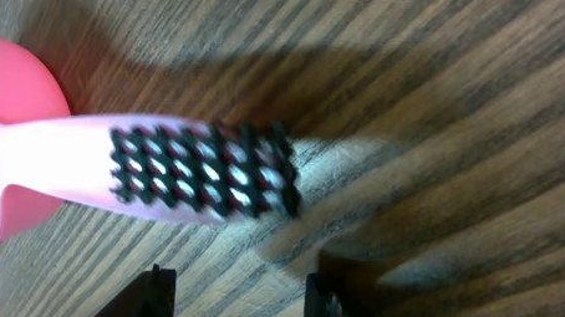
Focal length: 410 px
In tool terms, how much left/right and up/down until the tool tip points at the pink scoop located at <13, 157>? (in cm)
6 cm to the left, then 2 cm up.

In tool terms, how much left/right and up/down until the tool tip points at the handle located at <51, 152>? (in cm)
5 cm to the left, then 3 cm up.

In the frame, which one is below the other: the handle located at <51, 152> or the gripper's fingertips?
The gripper's fingertips.

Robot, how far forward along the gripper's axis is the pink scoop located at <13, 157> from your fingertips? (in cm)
2 cm.

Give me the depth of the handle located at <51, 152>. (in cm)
10 cm.

